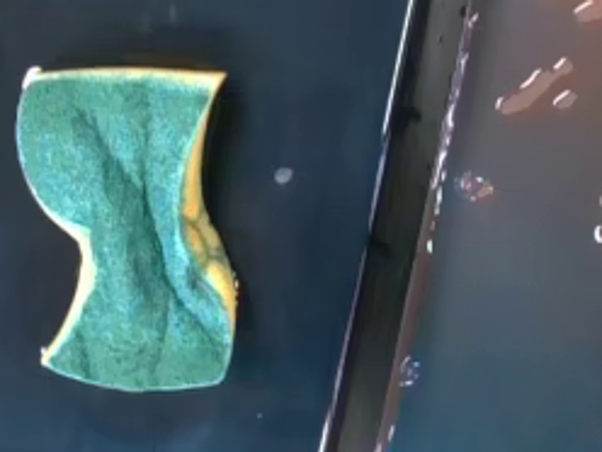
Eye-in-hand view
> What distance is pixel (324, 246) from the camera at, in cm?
I'd estimate 31.1 cm.
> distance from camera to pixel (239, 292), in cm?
It's 31.1 cm away.
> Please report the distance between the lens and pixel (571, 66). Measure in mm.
Approximately 309 mm.
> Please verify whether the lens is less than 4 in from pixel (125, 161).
no
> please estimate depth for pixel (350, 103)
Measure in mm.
Somewhere near 300 mm.
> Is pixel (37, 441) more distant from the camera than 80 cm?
no
